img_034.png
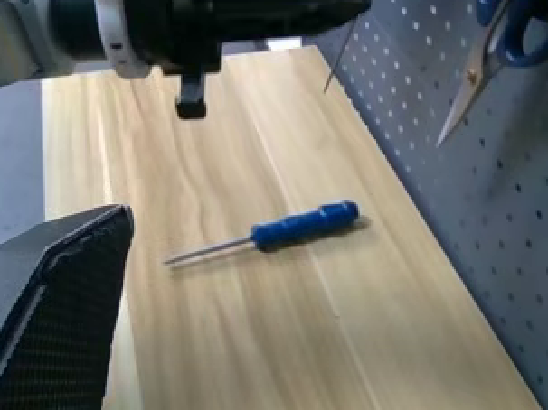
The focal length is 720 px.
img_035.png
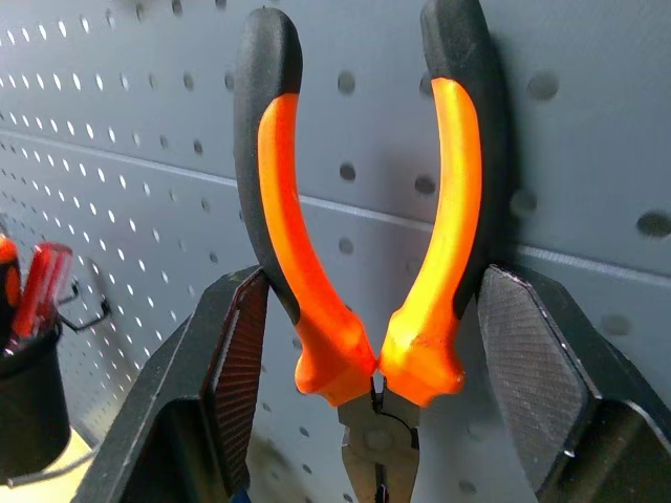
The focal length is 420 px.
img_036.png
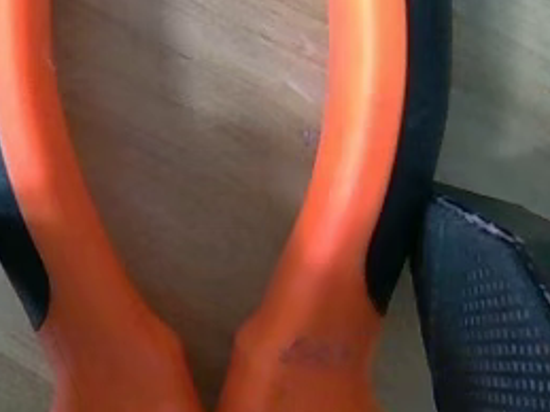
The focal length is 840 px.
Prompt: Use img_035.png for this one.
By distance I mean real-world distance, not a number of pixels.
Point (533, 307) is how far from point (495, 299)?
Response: 0.5 inches.

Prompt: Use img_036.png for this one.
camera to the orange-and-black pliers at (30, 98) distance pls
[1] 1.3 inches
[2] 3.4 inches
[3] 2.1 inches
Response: 2

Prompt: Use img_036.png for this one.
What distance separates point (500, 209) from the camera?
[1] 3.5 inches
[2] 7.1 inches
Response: 1

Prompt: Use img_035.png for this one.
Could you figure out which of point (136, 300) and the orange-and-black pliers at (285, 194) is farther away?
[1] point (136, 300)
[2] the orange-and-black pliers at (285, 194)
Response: 1

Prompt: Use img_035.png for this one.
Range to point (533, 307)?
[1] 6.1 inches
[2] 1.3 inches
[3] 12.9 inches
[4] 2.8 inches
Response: 4

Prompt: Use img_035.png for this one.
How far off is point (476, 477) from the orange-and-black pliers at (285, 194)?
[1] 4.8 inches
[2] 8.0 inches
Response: 1

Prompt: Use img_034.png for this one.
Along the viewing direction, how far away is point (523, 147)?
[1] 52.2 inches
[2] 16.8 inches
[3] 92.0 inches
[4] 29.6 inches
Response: 2

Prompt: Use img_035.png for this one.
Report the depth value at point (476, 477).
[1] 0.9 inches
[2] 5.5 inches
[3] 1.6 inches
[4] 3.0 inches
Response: 2

